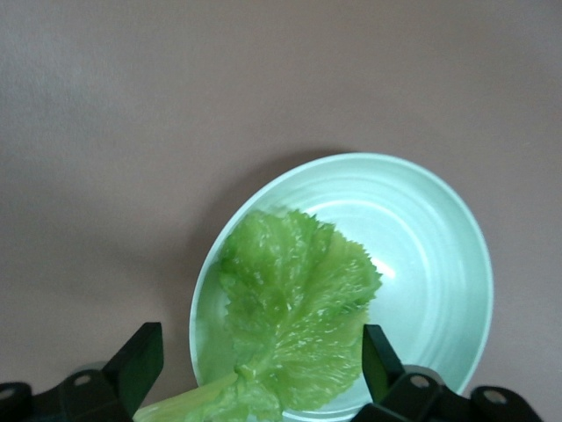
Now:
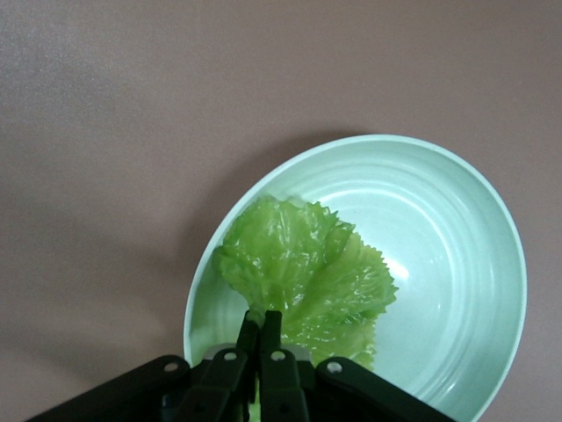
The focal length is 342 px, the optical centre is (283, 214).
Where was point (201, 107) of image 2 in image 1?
[191, 138]
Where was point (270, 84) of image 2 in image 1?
[251, 113]
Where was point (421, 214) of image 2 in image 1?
[394, 217]
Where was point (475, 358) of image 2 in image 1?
[453, 341]
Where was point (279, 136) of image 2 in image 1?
[262, 158]
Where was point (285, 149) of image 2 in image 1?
[269, 169]
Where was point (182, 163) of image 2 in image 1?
[177, 188]
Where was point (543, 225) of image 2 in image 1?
[503, 217]
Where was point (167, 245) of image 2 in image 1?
[169, 263]
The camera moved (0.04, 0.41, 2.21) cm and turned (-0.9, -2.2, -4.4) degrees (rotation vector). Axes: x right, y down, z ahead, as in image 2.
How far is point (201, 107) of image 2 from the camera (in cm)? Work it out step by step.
In image 1: (191, 138)
Lens distortion: small
With the camera's turn undone = (191, 138) rotated by (0.9, 2.2, 4.4) degrees = (211, 127)
Shift in y = 127 - 107 = 20 px
Pixels from centre = 127 - 214 = -87 px
Depth = (focal length * move down - pixels from centre * move ahead) / shift = (342 * 0.41 - (-87) * 2.21) / 20 = (140.22 - (-192.27)) / 20 = 332.49 / 20 = 16.6 cm
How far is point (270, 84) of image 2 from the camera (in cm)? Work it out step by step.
In image 1: (251, 113)
Lens distortion: small
With the camera's turn undone = (251, 113) rotated by (0.9, 2.2, 4.4) degrees = (272, 106)
Shift in y = 106 - 84 = 22 px
Pixels from centre = 106 - 214 = -108 px
Depth = (focal length * move down - pixels from centre * move ahead) / shift = (342 * 0.41 - (-108) * 2.21) / 22 = (140.22 - (-238.68)) / 22 = 378.9 / 22 = 17.2 cm
